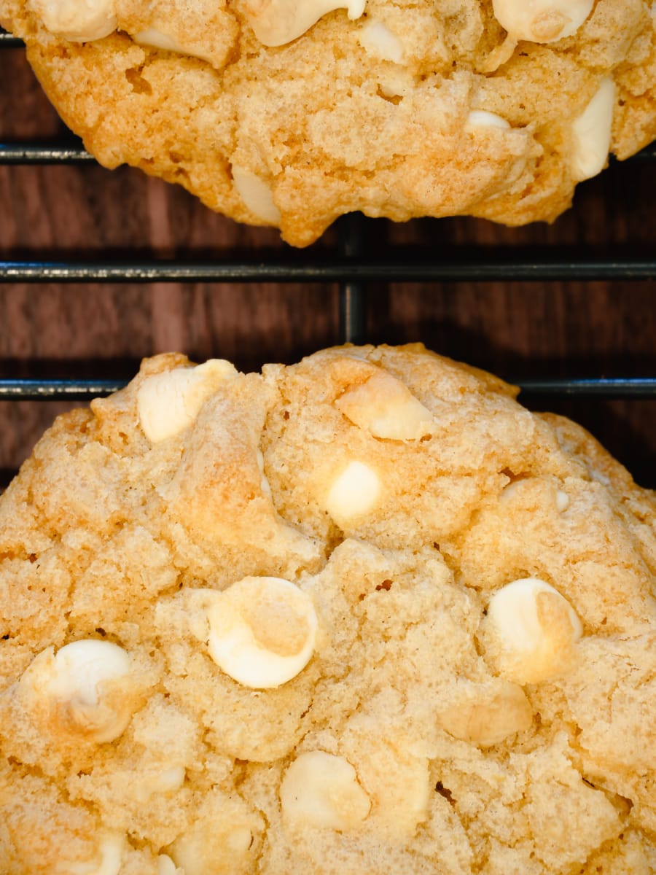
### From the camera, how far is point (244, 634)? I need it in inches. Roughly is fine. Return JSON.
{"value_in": 5}

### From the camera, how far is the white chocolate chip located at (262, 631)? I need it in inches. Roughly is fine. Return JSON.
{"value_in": 5}

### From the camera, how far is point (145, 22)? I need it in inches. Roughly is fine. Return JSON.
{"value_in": 5}

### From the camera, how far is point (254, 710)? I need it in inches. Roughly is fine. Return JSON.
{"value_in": 5}

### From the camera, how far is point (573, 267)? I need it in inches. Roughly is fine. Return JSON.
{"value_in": 6}

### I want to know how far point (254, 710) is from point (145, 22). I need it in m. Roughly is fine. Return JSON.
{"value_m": 0.07}

